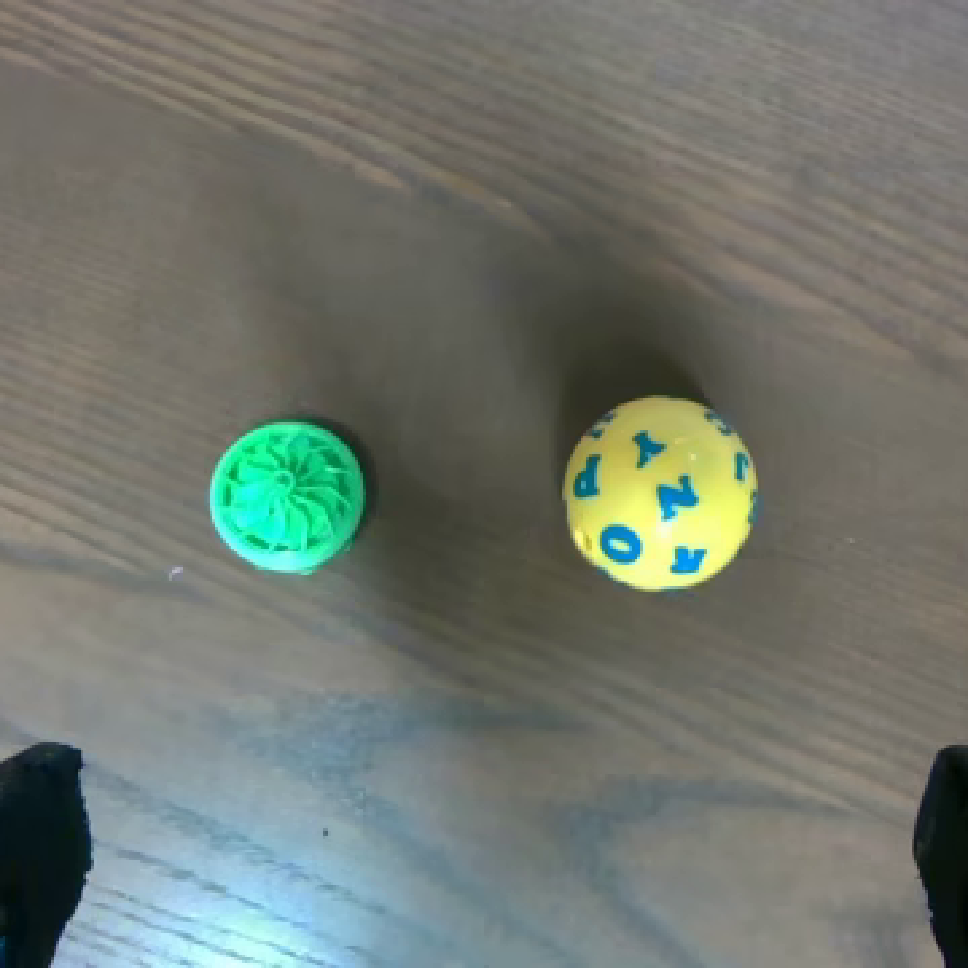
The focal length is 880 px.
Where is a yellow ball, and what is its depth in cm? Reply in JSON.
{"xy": [660, 485], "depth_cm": 26.9}
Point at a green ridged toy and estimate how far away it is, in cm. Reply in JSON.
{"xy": [289, 474], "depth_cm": 29.5}
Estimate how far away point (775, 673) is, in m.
0.323
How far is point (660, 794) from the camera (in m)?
0.308
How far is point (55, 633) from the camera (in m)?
0.302
